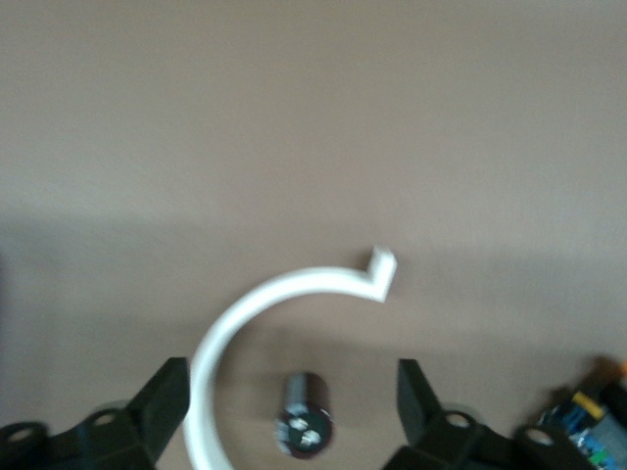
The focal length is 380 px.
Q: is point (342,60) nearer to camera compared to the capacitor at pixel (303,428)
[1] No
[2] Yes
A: [1] No
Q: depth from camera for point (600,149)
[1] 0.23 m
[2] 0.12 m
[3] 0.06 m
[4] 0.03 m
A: [1] 0.23 m
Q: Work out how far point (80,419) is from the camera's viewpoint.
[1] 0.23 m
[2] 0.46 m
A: [1] 0.23 m
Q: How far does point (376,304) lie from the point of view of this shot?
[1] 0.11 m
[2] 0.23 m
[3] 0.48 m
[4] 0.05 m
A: [2] 0.23 m
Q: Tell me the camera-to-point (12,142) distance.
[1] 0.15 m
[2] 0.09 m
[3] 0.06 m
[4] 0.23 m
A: [4] 0.23 m
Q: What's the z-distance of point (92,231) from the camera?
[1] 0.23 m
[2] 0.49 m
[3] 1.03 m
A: [1] 0.23 m
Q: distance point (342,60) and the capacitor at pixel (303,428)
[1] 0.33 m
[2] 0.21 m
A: [2] 0.21 m
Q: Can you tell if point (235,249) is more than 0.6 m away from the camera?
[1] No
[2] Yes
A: [1] No
